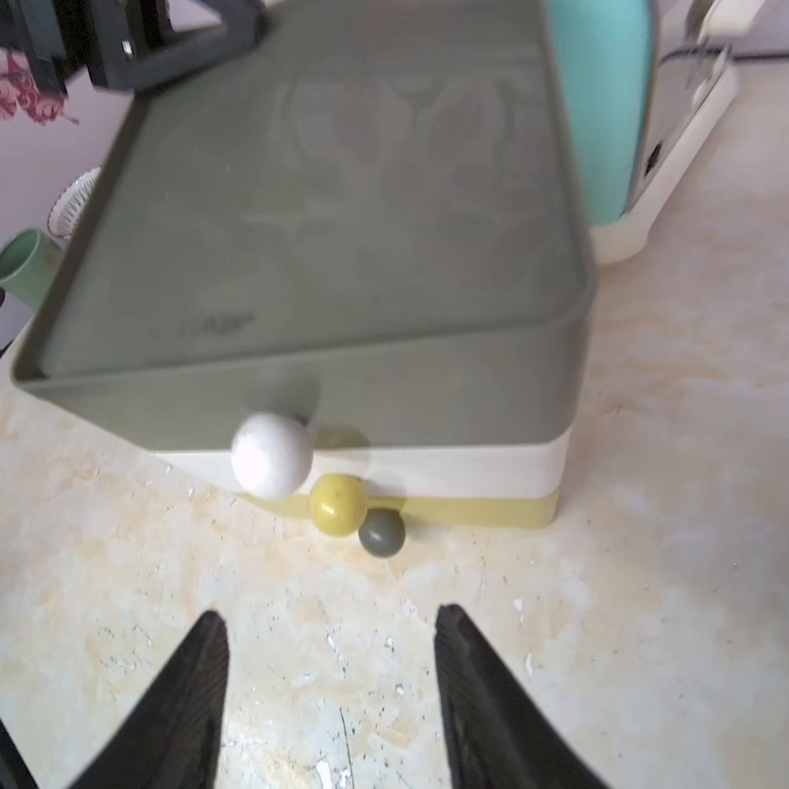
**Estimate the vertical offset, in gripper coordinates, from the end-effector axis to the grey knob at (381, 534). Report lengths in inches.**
Go 4 in down.

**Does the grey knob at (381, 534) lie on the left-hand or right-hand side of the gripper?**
Pretty sure it's right.

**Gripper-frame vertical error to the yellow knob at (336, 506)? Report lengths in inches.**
It's 2 in down in the gripper's frame.

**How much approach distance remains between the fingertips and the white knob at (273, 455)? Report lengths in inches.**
Estimated 2 in.

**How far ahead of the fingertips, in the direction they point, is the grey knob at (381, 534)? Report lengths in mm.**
Something like 136 mm.

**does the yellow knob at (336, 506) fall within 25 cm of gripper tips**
Yes.

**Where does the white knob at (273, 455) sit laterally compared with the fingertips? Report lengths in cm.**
Approximately 2 cm left.

